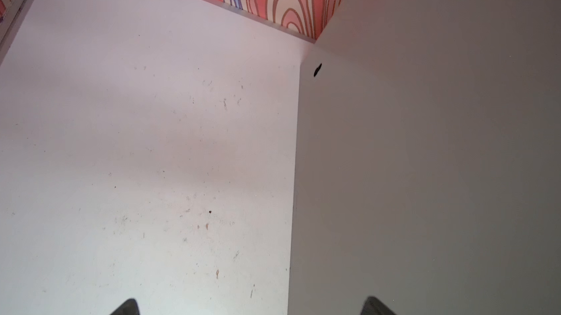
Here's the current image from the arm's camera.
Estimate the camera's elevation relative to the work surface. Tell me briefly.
It's 0.331 m up.

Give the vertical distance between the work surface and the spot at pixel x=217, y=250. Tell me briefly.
It's 0.000 m up.

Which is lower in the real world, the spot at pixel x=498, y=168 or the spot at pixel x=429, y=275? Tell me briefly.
The spot at pixel x=429, y=275 is lower.

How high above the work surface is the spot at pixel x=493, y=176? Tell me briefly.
Its height is 0.253 m.

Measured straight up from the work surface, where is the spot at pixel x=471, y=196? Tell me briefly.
It's 0.240 m up.

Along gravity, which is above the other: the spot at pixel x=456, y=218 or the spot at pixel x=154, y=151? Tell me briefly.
The spot at pixel x=456, y=218 is higher.

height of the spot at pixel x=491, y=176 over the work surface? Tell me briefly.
Its height is 0.252 m.

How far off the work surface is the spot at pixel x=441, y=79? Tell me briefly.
It's 0.235 m up.

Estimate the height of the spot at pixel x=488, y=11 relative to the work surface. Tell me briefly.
Its height is 0.270 m.

